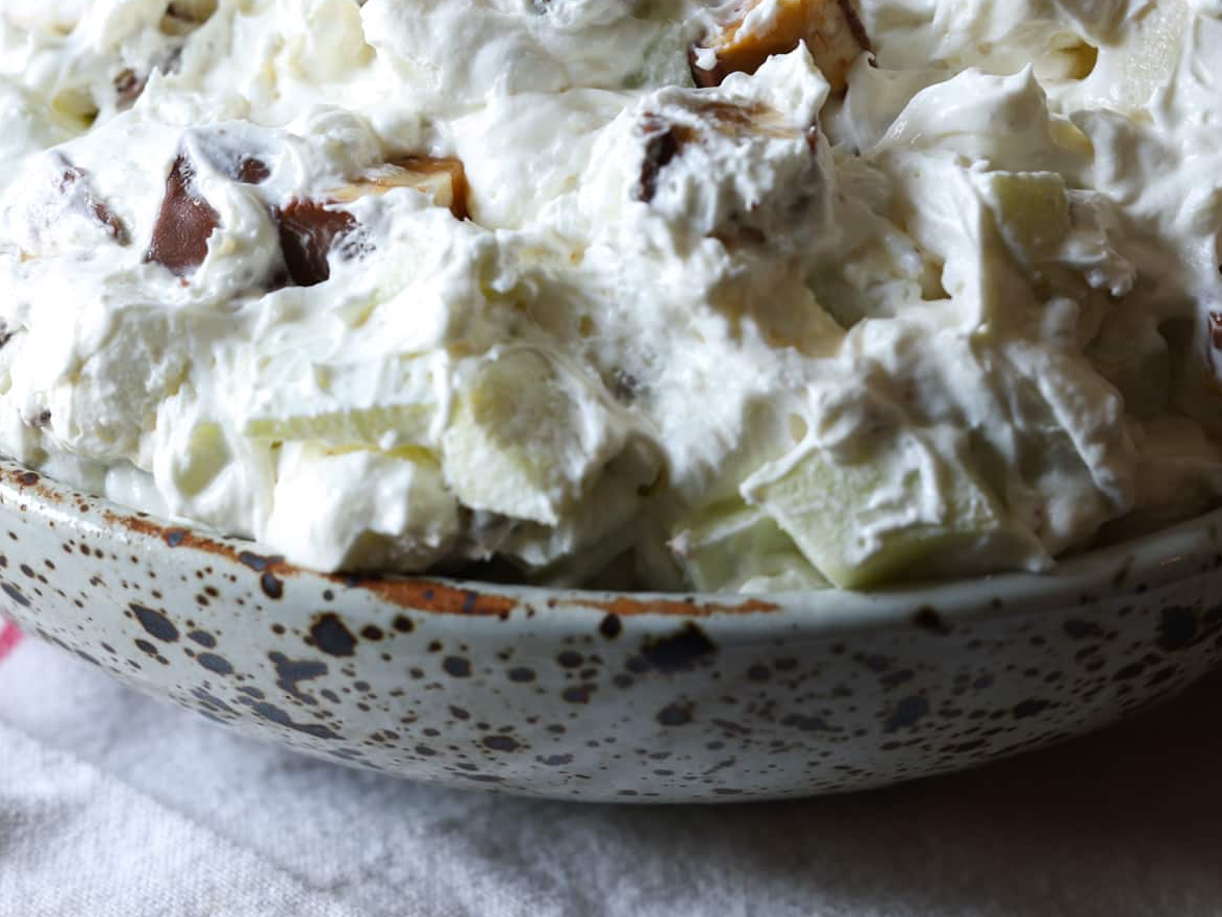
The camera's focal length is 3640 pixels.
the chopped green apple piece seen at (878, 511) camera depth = 339 mm.
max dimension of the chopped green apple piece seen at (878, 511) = 25 mm.
